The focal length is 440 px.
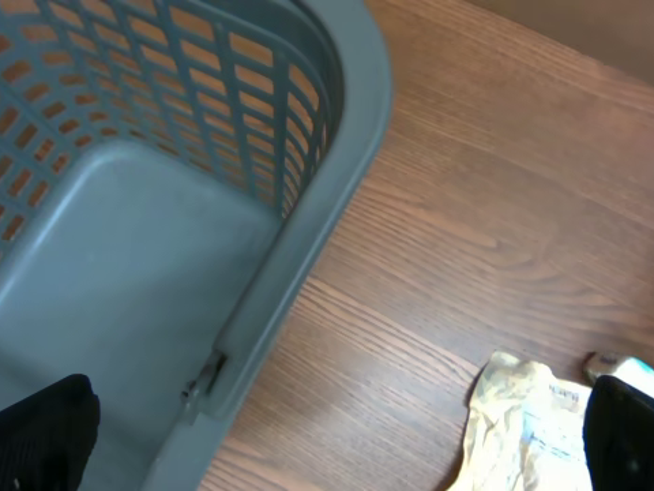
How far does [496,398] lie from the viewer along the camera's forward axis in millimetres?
391

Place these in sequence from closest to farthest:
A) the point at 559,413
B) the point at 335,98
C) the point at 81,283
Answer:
1. the point at 335,98
2. the point at 559,413
3. the point at 81,283

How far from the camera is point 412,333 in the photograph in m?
0.420

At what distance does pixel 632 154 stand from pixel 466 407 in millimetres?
324

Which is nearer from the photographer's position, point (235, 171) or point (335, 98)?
point (335, 98)

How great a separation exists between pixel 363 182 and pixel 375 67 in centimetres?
29.4

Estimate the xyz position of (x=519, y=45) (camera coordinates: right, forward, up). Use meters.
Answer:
(0.220, 0.505, 0.228)

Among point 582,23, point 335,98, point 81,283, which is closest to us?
point 335,98

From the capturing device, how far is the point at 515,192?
18.08 inches

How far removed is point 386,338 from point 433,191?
0.158 metres

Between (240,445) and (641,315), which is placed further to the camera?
(641,315)

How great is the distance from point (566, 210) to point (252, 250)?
32.1cm

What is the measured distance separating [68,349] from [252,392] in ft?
0.563

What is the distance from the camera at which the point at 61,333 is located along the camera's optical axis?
15.73 inches

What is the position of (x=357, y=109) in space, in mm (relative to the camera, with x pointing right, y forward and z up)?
(11, 159, 49)

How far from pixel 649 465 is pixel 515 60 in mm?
516

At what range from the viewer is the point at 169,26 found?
0.235 meters

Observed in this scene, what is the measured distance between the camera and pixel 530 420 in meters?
0.373

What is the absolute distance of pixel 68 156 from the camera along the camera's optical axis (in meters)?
0.419

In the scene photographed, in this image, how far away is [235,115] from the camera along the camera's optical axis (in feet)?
0.958

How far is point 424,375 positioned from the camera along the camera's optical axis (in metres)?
0.411

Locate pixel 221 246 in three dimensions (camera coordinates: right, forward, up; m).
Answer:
(-0.102, 0.425, -0.001)

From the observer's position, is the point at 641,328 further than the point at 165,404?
Yes
